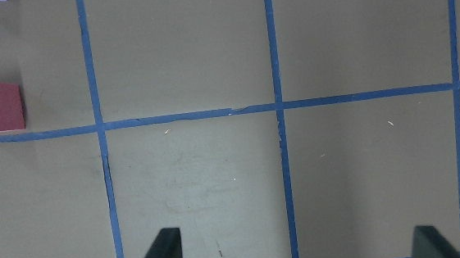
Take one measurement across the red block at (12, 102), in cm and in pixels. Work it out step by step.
True span: about 6.0 cm
Edges: (12, 84), (12, 130)
Span in the image = 130 - 84 = 46 px
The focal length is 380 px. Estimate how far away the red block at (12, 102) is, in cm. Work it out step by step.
Depth = focal length * true span / span in the image = 380 * 6.0 / 46 = 49.6 cm
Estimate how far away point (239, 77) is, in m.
0.507
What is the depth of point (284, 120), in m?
0.515
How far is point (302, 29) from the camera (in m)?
0.502
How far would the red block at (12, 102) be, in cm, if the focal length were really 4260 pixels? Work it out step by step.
Depth = focal length * true span / span in the image = 4260 * 6.0 / 46 = 555.7 cm
